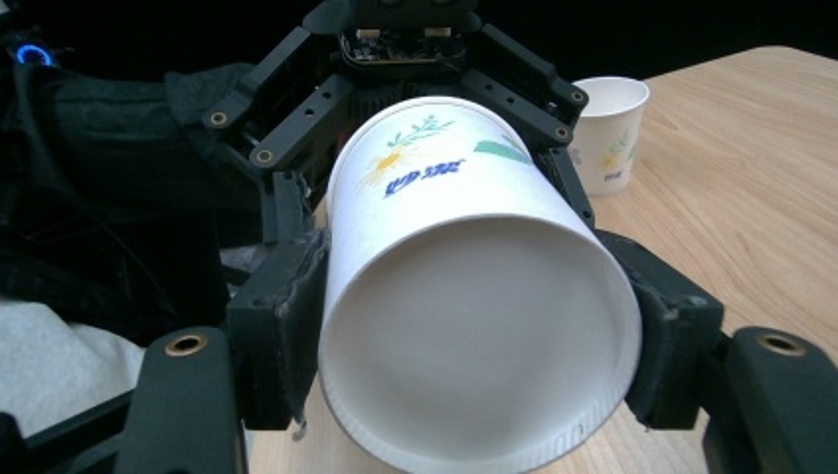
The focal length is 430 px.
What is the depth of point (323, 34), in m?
0.165
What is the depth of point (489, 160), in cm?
7.8
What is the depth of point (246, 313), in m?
0.066
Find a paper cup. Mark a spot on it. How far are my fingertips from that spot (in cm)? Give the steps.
Where the fingertips would meet: pixel (451, 261), depth ≈ 11.2 cm
Paper cup: pixel (605, 131), depth ≈ 32.2 cm
Ahead = object depth − fingertip depth = 32.2 − 11.2 = 21.0 cm
Right of the fingertips ≈ 13.2 cm
Down from the fingertips ≈ -8.6 cm
Total distance = √(ahead² + right² + down²) = √(21.0² + 13.2² + (-8.6)²) = 26.3 cm
